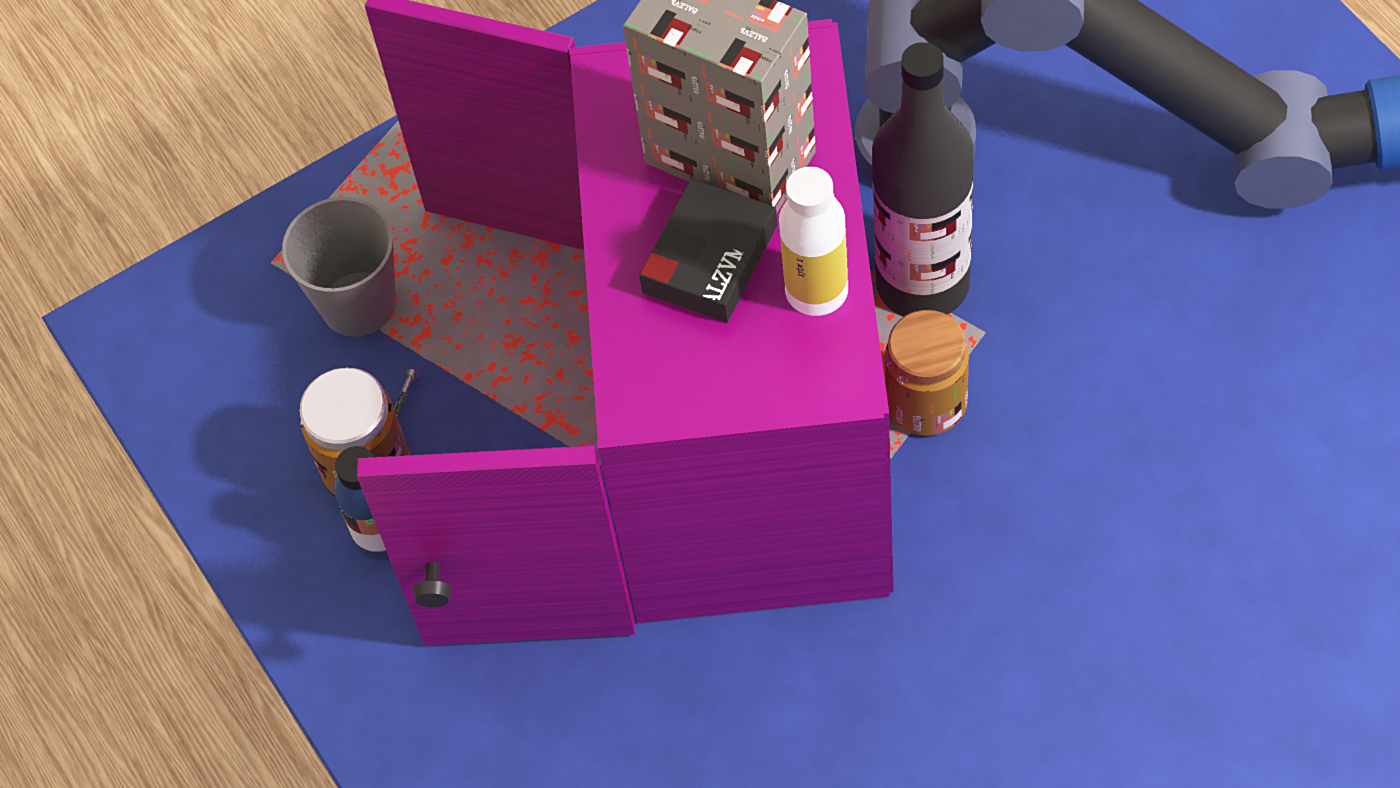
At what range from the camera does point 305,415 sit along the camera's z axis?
6.723 ft

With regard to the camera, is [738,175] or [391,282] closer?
[738,175]

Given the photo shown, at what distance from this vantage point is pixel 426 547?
1.914 m

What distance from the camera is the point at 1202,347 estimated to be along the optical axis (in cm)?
214.4

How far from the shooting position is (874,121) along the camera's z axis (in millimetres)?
2229

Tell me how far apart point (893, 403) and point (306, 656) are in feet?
1.609

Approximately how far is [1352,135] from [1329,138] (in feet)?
0.058

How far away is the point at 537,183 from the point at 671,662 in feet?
1.312

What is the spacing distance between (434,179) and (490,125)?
12.0 cm

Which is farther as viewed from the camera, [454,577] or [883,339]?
[883,339]

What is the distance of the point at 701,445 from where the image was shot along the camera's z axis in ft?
5.976

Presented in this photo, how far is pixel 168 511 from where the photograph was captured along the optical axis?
2.140 metres

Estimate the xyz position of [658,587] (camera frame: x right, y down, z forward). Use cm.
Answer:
(-3.1, 14.3, 200.9)

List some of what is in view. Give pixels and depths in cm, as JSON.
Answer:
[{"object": "cup", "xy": [344, 259], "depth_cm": 221.3}]

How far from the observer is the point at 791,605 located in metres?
2.056

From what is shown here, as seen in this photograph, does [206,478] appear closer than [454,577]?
No

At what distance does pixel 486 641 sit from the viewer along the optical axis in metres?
2.058

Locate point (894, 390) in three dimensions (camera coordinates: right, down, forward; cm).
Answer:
(14.9, -0.3, 207.7)
